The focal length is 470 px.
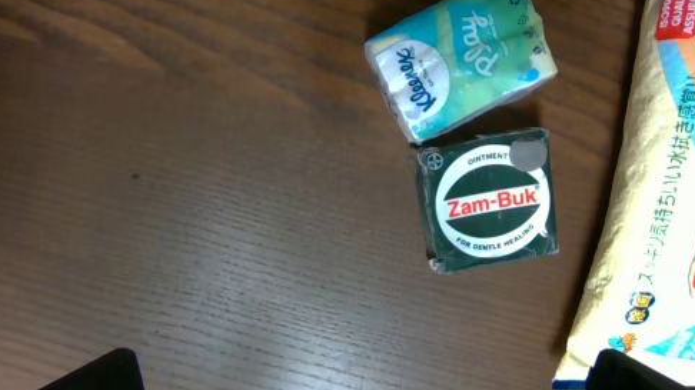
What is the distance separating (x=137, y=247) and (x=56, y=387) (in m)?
0.186

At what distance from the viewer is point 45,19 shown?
0.233 m

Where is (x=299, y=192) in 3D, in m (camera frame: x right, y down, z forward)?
(-0.025, -0.001, 0.246)

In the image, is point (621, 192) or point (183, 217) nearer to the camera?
point (621, 192)

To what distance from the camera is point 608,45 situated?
235mm

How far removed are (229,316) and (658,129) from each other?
0.233 meters

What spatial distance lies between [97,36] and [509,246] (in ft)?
0.746

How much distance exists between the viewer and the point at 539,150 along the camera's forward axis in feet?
0.717

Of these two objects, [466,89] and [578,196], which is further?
[578,196]

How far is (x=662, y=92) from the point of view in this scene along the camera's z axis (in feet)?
0.666

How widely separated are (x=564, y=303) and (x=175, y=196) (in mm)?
222

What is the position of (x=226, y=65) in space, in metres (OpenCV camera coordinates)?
(-0.060, -0.065, 0.236)

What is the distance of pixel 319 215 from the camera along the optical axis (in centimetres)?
24.8

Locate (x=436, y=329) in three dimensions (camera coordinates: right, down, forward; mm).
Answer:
(51, 76, 258)

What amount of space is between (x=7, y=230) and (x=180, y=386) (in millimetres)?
125

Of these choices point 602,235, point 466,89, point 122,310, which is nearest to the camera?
point 466,89

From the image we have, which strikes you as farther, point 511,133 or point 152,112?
point 152,112

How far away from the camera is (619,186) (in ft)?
0.724

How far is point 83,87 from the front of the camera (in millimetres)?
238

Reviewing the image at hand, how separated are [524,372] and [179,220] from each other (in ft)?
0.697

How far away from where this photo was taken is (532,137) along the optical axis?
0.716ft

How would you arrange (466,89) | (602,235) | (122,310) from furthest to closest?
(122,310)
(602,235)
(466,89)

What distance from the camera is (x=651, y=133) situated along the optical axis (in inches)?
8.12
